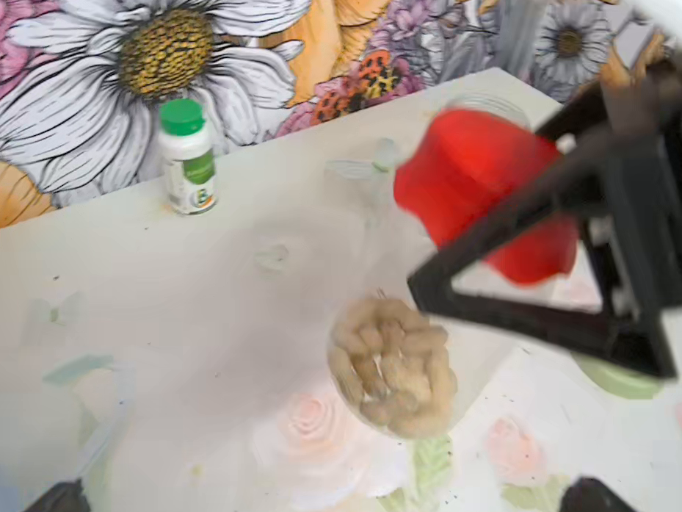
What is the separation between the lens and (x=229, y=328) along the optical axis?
424mm

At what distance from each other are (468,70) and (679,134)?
2.301ft

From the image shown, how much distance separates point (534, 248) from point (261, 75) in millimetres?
472

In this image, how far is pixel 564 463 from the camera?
0.37 metres

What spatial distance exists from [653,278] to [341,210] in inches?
16.17

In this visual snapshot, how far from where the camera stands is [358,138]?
633 mm

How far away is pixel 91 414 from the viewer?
362mm

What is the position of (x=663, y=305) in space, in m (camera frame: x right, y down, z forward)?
(0.090, 0.012, 0.140)

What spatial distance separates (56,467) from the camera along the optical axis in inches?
13.24

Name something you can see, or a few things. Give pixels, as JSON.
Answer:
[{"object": "small tan moldy peanuts", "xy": [393, 372]}]

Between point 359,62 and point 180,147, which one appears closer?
point 180,147

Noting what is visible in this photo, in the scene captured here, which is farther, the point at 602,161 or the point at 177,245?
the point at 177,245

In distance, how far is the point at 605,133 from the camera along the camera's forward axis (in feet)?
0.46

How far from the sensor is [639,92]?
5.91 inches

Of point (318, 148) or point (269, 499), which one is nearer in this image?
point (269, 499)

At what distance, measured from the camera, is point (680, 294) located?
5.45 inches

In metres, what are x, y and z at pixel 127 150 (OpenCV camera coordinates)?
(-0.228, -0.106, 0.517)

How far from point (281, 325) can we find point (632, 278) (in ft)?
1.06
